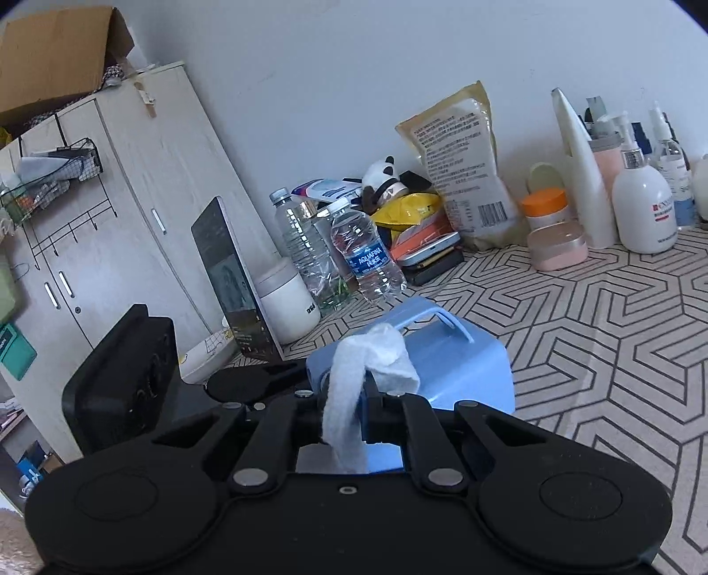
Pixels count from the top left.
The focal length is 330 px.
Okay, how far behind the white wipe at (354,389) does the white cup at (288,305) sit? In cm, please. Answer in JSON. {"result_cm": 35.9}
Please tell me the depth of the pale cupboard at (111,212) as seen from the camera. In cm, please. Answer in JSON. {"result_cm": 77.9}
depth of the tablet at (230,274)
In cm, please. Answer in JSON. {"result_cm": 44.3}
Does point (382,346) sit beyond the 7 cm mark from the camera? Answer in JSON. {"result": true}
